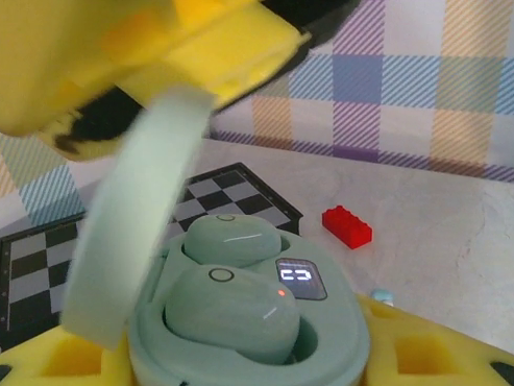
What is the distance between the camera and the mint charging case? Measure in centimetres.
5.2 cm
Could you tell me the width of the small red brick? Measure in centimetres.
3.6 cm
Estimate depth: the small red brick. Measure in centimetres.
50.9 cm
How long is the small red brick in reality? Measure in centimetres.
6.7 cm
